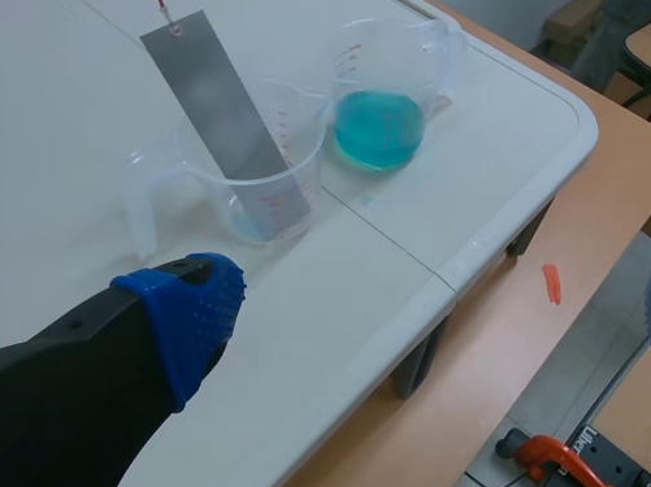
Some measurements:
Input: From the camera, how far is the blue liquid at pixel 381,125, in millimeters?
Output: 405 millimeters
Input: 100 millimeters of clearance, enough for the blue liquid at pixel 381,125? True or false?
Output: True
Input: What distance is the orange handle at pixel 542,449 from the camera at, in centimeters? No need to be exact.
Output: 52 centimeters
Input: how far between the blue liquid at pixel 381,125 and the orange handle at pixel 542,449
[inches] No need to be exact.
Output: 14 inches
